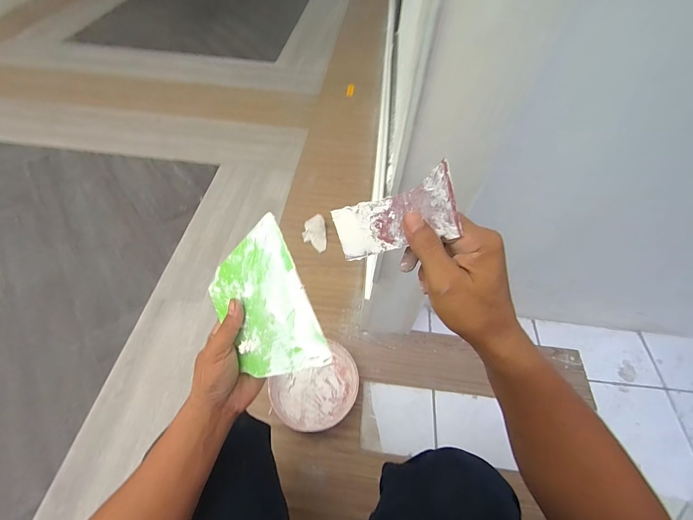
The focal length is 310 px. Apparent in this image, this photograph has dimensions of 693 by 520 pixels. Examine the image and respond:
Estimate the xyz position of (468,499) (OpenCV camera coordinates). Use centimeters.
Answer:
(14.5, 28.3, 36.8)

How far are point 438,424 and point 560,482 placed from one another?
0.50 m

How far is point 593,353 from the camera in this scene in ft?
2.75

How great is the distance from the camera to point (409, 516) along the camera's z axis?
14.17 inches

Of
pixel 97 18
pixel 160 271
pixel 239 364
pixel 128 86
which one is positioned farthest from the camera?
pixel 97 18

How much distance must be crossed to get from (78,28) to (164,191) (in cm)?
152.8

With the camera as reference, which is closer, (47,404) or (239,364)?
(239,364)

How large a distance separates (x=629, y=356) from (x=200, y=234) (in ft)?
4.26

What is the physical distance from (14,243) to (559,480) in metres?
1.44

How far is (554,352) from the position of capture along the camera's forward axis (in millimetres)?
835

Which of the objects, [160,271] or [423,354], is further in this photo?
[160,271]

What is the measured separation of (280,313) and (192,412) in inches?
5.65

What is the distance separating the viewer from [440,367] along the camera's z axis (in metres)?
0.80

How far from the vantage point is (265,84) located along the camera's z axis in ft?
5.36

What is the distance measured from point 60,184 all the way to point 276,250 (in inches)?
48.77

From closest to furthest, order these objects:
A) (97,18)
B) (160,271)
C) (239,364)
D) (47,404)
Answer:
1. (239,364)
2. (47,404)
3. (160,271)
4. (97,18)

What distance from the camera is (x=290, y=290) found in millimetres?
336

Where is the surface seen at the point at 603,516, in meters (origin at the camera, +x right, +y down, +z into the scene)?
(0.211, 0.210, 0.255)

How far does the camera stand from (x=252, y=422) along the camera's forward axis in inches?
18.14

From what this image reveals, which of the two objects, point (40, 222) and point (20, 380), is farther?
point (40, 222)

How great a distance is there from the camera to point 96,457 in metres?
0.67

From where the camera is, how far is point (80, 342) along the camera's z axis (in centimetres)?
79.6

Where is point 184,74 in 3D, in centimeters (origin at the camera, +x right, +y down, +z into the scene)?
(-85.7, -98.0, 164.4)
